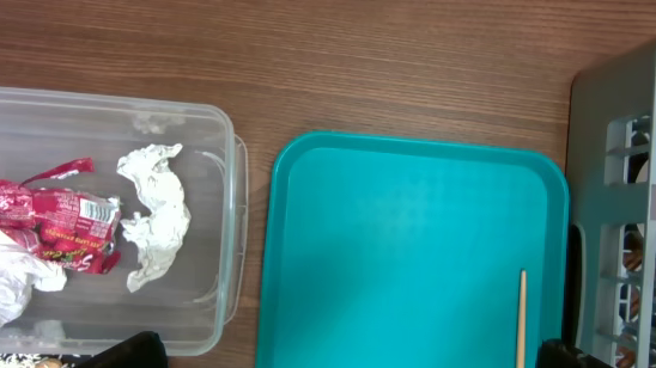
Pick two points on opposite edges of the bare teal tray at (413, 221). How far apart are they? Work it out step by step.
Real size ~ 30.5 cm
Edges: (264, 278), (562, 301)
Size in pixels = sqrt((562 - 264)**2 + (301 - 278)**2) = 299 px
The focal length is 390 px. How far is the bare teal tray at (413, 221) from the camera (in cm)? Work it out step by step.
Depth = focal length * real size / size in pixels = 390 * 30.5 / 299 = 39.8 cm
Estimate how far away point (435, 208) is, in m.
0.403
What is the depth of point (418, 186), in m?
0.402
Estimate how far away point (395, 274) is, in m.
0.398
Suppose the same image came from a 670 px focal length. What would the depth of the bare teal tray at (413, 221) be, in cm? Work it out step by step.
Depth = focal length * real size / size in pixels = 670 * 30.5 / 299 = 68.3 cm
